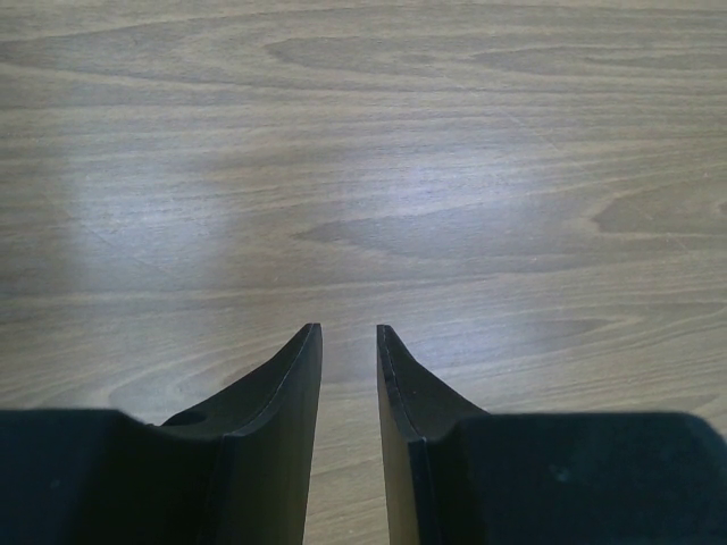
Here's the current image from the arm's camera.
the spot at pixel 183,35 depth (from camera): 0.210 m
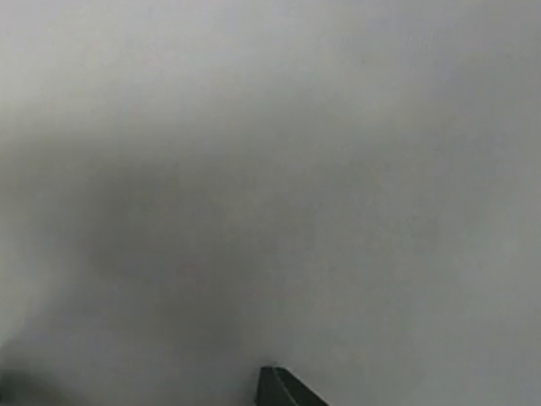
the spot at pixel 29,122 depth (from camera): 0.146 m
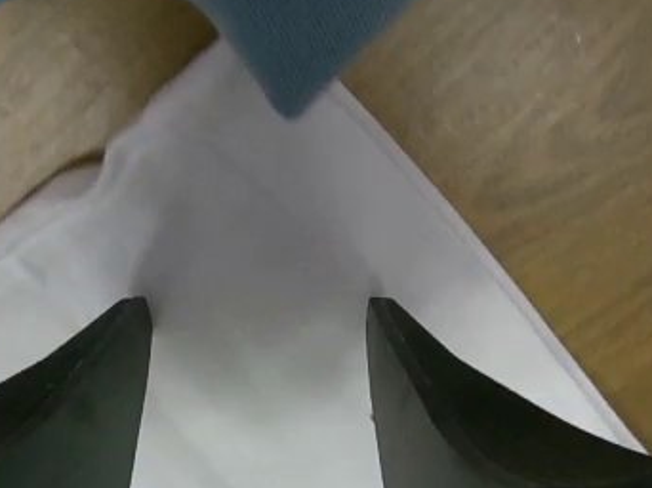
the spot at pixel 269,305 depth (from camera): 0.156 m
